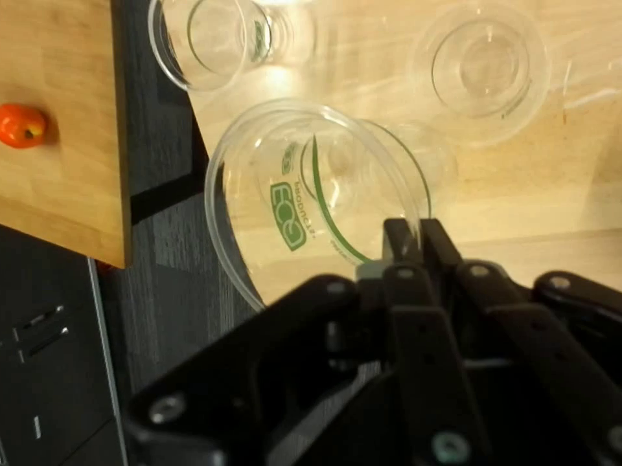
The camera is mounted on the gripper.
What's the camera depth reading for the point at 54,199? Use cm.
93.9

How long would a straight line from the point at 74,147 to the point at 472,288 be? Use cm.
89.2

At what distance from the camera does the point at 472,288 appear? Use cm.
11.8

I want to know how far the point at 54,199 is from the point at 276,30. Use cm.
65.7

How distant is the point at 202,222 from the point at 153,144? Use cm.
32.5

